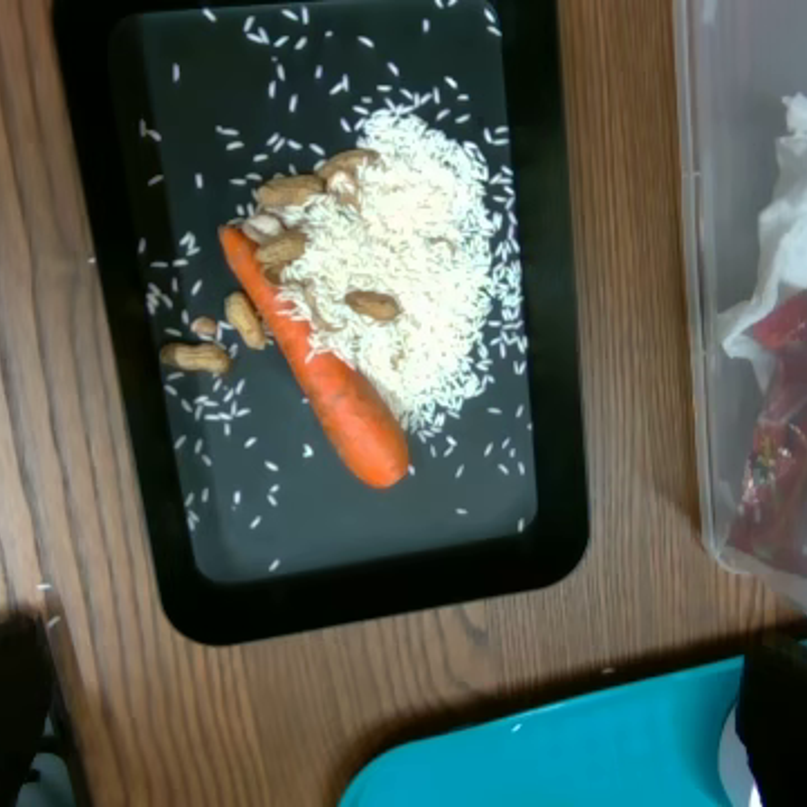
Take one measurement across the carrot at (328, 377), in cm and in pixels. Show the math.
Real span ~ 12.8 cm
Opposite edges: (232, 226), (396, 483)
Span in pixels = sqrt((396 - 232)**2 + (483 - 226)**2) = 305 px
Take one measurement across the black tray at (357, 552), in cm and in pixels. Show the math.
Real span ~ 20.5 cm
Opposite edges: (110, 324), (573, 292)
Span in pixels = sqrt((573 - 110)**2 + (324 - 292)**2) = 464 px
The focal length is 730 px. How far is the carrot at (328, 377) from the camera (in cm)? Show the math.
Depth = focal length * real span / span in pixels = 730 * 12.8 / 305 = 30.6 cm
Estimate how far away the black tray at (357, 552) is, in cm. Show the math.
Depth = focal length * real span / span in pixels = 730 * 20.5 / 464 = 32.3 cm
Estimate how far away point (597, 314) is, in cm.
34.5
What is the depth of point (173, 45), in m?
0.292
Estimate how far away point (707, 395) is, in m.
0.356
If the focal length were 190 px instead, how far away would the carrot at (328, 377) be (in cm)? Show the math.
Depth = focal length * real span / span in pixels = 190 * 12.8 / 305 = 8.0 cm
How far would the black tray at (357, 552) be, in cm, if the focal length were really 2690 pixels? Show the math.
Depth = focal length * real span / span in pixels = 2690 * 20.5 / 464 = 118.8 cm
